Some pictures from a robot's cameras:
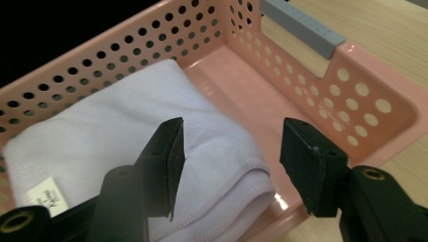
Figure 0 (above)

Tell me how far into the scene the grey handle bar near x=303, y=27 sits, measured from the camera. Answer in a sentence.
By my estimate, the grey handle bar near x=303, y=27 is 15.7 cm from the camera.
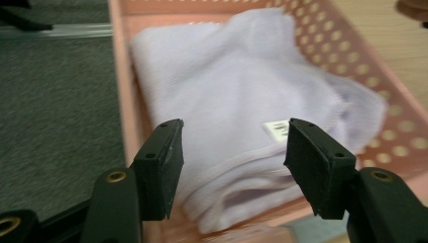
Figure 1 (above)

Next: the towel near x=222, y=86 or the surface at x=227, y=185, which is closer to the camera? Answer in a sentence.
In the depth comparison of the towel near x=222, y=86 and the surface at x=227, y=185, the closer one is the surface at x=227, y=185.
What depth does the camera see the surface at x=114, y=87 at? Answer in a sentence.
The estimated depth of the surface at x=114, y=87 from the camera is 106.2 cm.
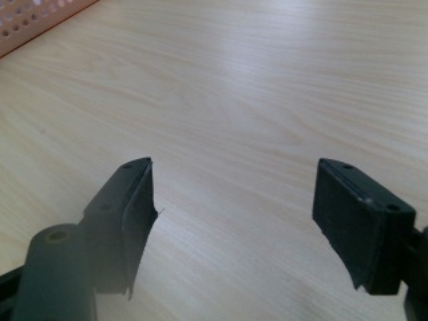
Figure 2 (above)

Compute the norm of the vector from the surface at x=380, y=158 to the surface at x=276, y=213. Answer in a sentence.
The distance from the surface at x=380, y=158 to the surface at x=276, y=213 is 7.5 cm.
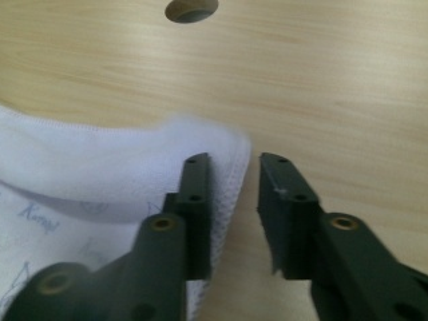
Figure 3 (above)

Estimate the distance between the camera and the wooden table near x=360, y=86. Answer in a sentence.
The depth of the wooden table near x=360, y=86 is 18.8 cm.
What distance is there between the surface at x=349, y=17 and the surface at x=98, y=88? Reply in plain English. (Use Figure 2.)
Straight-line distance, the surface at x=349, y=17 to the surface at x=98, y=88: 26.2 cm.
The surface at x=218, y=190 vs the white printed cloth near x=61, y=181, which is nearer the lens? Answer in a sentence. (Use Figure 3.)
Comparing the surface at x=218, y=190 and the white printed cloth near x=61, y=181, the smaller distance from the camera belongs to the surface at x=218, y=190.
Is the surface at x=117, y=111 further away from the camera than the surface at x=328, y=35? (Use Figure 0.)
Yes
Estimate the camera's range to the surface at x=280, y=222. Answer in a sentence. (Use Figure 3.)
The surface at x=280, y=222 sits 8.1 cm from the camera.
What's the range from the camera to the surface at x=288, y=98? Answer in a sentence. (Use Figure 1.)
Measured from the camera, the surface at x=288, y=98 is 18.9 cm away.
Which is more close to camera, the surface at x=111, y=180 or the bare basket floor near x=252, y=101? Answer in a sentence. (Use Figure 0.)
The surface at x=111, y=180 and the bare basket floor near x=252, y=101 differ in depth, and the closer of them is the surface at x=111, y=180.
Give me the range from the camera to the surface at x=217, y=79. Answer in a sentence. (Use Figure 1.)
The picture puts the surface at x=217, y=79 at a depth of 19.2 cm.
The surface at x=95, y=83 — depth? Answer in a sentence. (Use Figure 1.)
In camera coordinates, the surface at x=95, y=83 has a depth of 105.0 cm.
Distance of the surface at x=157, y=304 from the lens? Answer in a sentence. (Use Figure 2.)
From the lens, the surface at x=157, y=304 is about 14.9 cm away.
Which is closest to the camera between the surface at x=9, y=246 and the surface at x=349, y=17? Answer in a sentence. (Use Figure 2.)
Checking the surface at x=9, y=246 against the surface at x=349, y=17, the one with less depth is the surface at x=9, y=246.
